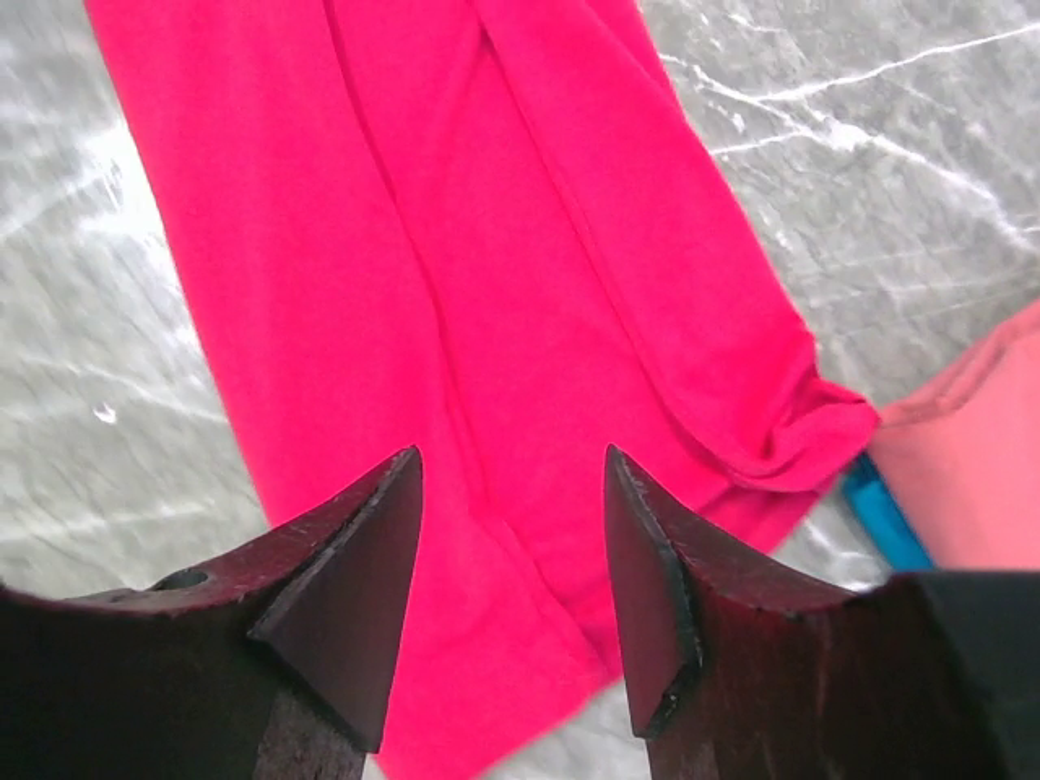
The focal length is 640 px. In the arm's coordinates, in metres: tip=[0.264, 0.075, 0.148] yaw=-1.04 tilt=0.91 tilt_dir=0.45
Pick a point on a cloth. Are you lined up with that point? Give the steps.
Cloth: pixel (460, 239)
Where the gripper would land, going straight down: (495, 437)
Error right in the image: about -0.016 m
Error up in the image: about 0.088 m
Image right, in the arm's axes = (cos(yaw), sin(yaw)) = (cos(-1.04), sin(-1.04)) = (0.506, -0.862)
Image up, in the arm's axes = (-sin(yaw), cos(yaw)) = (0.862, 0.506)
Move = error right * image right + error up * image up = -0.016 * (0.506, -0.862) + 0.088 * (0.862, 0.506) = (0.068, 0.058) m
Target = tip + move = (0.264, 0.075) + (0.068, 0.058) = (0.332, 0.133) m
Length of the move = sqrt(0.068^2 + 0.058^2) = 0.089 m
Lined up (within 0.02 m)? 0.089 >= 0.02, so no
